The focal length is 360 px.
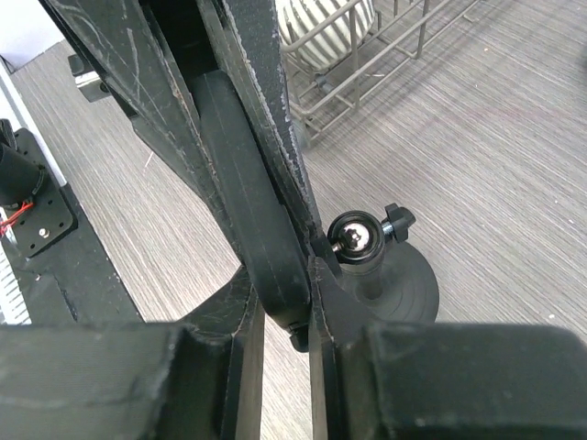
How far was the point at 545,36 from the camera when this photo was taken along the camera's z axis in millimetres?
404

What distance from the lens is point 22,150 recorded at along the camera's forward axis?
1.561ft

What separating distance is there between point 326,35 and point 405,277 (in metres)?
0.227

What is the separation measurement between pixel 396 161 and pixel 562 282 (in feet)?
0.603

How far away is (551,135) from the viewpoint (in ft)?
1.174

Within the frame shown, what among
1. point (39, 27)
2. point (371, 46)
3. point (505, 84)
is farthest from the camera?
point (39, 27)

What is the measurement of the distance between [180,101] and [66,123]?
507 mm

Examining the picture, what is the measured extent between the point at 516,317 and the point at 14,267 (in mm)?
531

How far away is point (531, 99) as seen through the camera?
14.85 inches

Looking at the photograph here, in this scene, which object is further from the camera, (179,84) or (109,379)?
(179,84)

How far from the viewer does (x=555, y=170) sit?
0.344m

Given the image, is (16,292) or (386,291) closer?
(386,291)

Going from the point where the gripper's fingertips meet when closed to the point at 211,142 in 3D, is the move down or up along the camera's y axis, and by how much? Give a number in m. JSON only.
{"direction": "up", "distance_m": 0.038}

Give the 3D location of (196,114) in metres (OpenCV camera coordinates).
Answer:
(-0.026, -0.028, 0.095)

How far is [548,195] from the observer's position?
336mm

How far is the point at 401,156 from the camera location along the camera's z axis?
38.0cm

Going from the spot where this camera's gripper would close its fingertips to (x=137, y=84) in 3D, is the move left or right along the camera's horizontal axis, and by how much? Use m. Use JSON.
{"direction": "left", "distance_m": 0.037}

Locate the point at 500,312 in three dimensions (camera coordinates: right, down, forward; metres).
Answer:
(0.177, 0.080, 0.306)

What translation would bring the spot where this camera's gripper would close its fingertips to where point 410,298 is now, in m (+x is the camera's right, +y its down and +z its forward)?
(0.102, 0.050, 0.158)

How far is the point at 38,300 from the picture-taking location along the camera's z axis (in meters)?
0.392

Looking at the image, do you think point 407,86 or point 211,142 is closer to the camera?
point 211,142

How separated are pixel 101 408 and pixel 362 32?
1.210 feet

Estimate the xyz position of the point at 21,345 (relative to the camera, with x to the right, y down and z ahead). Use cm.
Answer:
(-2.5, 1.1, 3.2)

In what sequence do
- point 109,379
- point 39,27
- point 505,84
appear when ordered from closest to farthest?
1. point 109,379
2. point 505,84
3. point 39,27

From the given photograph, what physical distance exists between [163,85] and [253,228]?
0.141 feet

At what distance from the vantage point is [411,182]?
14.44 inches

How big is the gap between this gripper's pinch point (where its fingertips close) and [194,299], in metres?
0.242
